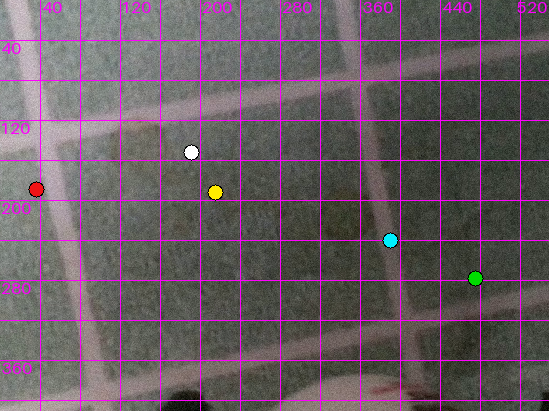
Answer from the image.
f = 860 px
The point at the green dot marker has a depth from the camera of 14 cm.
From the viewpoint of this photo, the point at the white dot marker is 13 cm away.
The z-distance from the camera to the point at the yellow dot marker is 13 cm.
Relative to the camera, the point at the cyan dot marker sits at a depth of 14 cm.
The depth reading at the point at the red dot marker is 13 cm.
